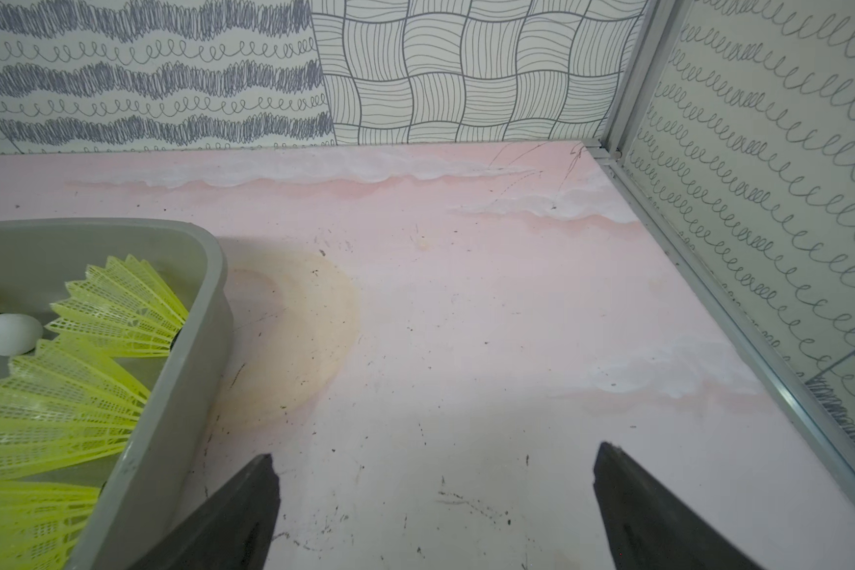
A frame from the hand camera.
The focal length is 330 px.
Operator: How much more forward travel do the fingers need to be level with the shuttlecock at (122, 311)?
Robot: 99 mm
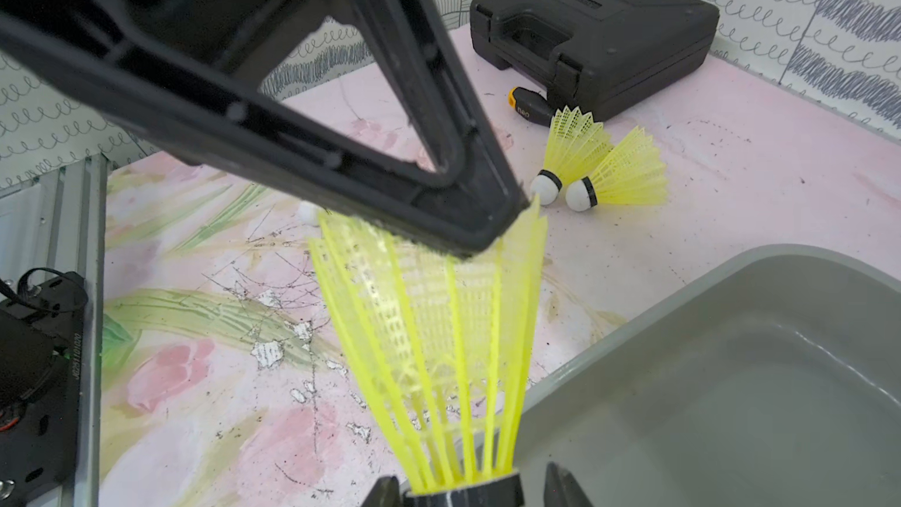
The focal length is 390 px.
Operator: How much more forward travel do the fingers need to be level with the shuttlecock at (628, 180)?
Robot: 266 mm
